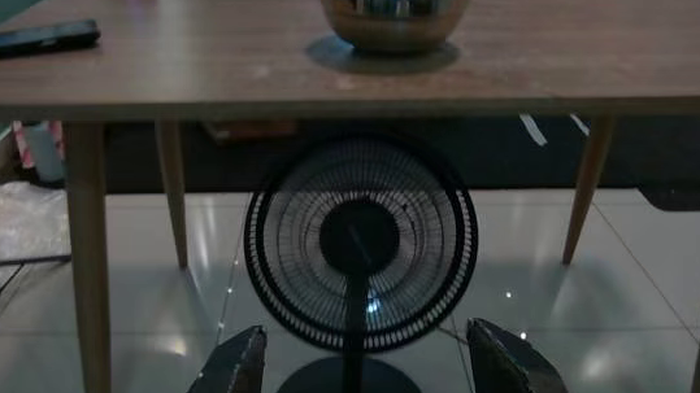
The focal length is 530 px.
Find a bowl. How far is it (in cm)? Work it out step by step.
Pixel: (420, 17)
Edges: (324, 9), (465, 9)
Size in pixels = 465 - 324 = 141 px
Actual size ≈ 15.6 cm
Distance from the camera = focal length * actual size / size in pixels = 530 * 15.6 / 141 = 58.6 cm
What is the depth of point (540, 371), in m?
0.086
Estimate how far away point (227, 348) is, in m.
0.096
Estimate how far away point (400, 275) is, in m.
0.776
